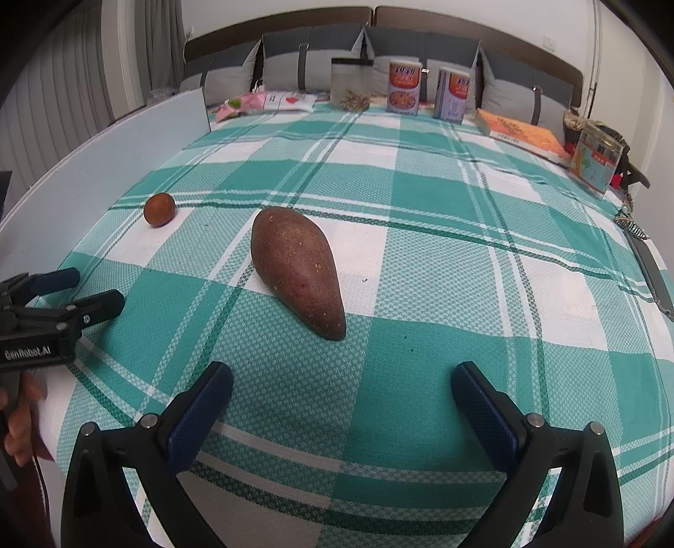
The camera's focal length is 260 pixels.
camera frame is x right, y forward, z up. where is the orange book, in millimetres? (409, 354, 312)
